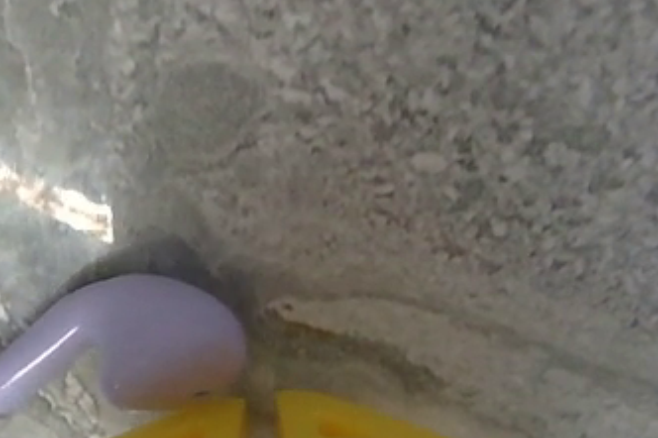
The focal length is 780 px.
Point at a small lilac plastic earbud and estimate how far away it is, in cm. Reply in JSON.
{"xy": [167, 341], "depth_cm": 8.5}
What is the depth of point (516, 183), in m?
0.08
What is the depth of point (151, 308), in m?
0.08
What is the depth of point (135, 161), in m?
0.08
